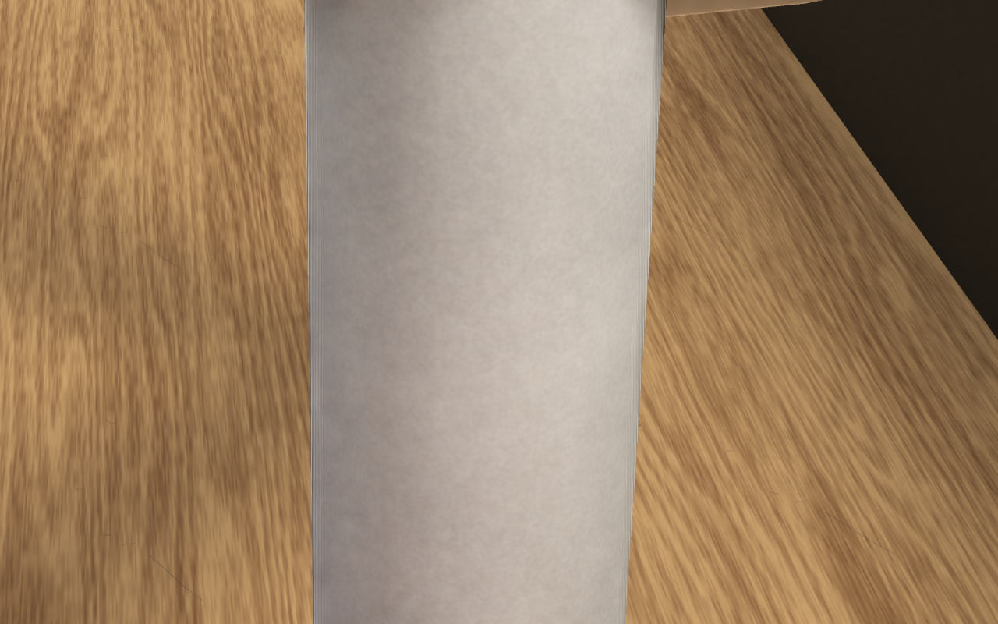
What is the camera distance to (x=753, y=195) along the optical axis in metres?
1.060

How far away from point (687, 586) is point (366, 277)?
0.490 metres

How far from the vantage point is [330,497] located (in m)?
0.332

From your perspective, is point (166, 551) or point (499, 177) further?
point (166, 551)

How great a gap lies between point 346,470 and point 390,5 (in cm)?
7.5

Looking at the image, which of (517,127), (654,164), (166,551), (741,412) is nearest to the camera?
(517,127)

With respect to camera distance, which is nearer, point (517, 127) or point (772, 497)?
point (517, 127)

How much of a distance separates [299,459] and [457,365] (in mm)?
543

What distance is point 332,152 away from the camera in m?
0.305

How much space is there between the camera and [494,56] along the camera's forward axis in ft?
0.940

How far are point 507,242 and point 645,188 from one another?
0.025m

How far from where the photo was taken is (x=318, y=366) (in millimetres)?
326

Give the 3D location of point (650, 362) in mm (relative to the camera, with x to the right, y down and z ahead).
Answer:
(62, 21, 917)

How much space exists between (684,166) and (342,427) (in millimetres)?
776

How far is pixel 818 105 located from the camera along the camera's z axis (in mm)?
1158

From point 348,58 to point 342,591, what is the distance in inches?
3.43

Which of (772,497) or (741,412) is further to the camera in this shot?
(741,412)

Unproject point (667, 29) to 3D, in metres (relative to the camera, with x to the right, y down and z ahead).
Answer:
(0.095, -0.158, 1.246)

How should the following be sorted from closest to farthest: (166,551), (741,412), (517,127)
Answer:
(517,127) → (166,551) → (741,412)

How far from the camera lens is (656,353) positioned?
923 mm

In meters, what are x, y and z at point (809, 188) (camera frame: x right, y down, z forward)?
(0.149, -0.059, 1.069)

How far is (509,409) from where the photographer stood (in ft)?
1.021

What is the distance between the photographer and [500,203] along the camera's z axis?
0.296m
